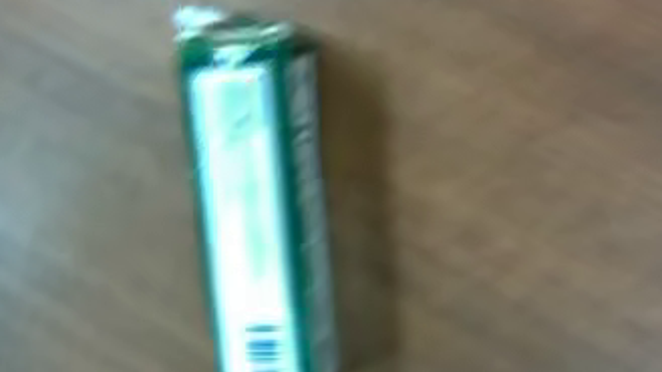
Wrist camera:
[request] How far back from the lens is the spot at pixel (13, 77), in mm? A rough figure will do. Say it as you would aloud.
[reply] One hundred eighty-five millimetres.
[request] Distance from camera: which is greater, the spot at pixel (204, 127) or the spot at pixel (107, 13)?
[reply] The spot at pixel (107, 13).
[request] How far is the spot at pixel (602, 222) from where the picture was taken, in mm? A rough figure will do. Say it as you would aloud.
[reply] One hundred fifty-six millimetres.
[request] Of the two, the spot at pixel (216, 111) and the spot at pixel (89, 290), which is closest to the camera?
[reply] The spot at pixel (216, 111).
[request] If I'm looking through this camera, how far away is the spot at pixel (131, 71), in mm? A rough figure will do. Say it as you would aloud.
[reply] One hundred seventy-five millimetres.
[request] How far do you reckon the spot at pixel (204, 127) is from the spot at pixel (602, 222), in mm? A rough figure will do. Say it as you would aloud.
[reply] Ninety-two millimetres.
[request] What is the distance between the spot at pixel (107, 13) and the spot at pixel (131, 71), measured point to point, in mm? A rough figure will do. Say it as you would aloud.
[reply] Seventeen millimetres.
